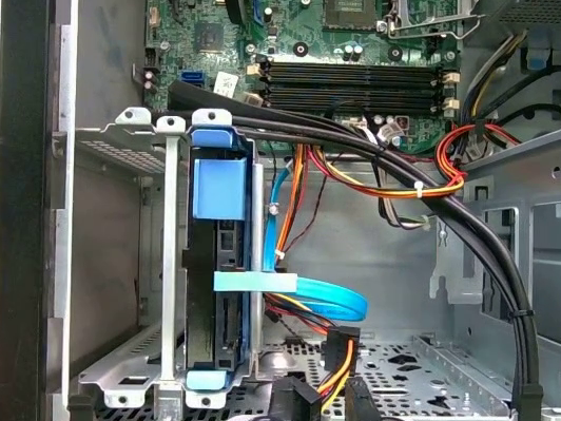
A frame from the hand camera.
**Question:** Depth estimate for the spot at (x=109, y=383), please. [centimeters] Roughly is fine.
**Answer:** About 19 centimeters from the camera.

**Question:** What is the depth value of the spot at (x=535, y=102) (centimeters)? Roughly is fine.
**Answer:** Around 34 centimeters.

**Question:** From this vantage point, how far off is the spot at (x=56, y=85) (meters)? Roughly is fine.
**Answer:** The spot at (x=56, y=85) sits about 0.18 meters away.

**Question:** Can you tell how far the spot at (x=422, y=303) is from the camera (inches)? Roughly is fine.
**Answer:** Approximately 13 inches.

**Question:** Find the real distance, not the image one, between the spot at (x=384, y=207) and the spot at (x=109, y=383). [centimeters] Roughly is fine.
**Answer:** Best guess: 19 centimeters.

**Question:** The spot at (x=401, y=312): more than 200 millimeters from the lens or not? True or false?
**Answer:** true

